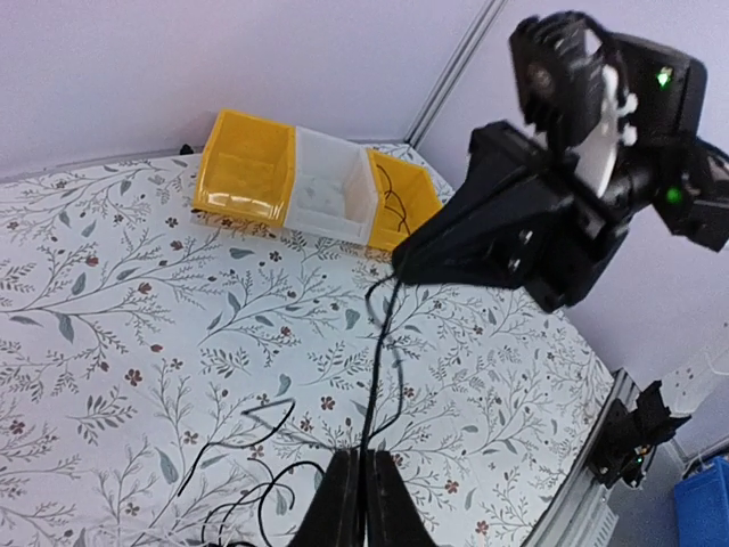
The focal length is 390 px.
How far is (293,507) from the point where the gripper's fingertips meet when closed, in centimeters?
27.1

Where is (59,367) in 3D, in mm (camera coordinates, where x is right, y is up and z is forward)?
(-283, -93, 282)

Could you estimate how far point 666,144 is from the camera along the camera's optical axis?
179 mm

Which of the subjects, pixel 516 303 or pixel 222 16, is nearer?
pixel 222 16

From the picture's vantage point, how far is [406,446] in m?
0.390

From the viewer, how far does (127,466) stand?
261 mm

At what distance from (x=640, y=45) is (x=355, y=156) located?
1.632 ft

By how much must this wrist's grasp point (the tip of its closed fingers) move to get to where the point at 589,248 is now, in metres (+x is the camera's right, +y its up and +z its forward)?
(0.109, 0.061, 0.071)

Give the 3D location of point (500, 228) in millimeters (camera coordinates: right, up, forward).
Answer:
(61, 17, 163)

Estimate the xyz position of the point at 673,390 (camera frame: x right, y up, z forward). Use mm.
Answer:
(444, -173, 409)

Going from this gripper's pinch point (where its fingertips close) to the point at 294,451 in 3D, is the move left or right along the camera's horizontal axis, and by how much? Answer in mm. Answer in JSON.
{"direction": "left", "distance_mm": 64}

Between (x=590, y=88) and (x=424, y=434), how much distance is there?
0.390 meters

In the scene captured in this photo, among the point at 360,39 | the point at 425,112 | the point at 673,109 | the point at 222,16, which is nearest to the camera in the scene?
the point at 673,109

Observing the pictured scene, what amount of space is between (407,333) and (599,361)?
0.455 metres

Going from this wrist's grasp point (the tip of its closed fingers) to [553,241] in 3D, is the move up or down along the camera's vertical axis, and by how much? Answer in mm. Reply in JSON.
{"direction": "up", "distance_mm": 65}

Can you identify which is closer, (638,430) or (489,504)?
(489,504)

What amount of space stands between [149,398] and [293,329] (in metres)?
0.177

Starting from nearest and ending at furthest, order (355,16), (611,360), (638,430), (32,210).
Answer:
(32,210), (638,430), (355,16), (611,360)

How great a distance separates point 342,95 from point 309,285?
0.412 m

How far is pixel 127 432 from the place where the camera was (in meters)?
0.280

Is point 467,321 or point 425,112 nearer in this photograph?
point 467,321

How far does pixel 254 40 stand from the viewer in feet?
1.626

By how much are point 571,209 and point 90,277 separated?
1.440 feet

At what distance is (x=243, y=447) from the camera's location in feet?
1.053

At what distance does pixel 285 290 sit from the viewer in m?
0.462

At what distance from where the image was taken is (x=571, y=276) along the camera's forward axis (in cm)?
17.8

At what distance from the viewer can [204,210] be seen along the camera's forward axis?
455 millimetres
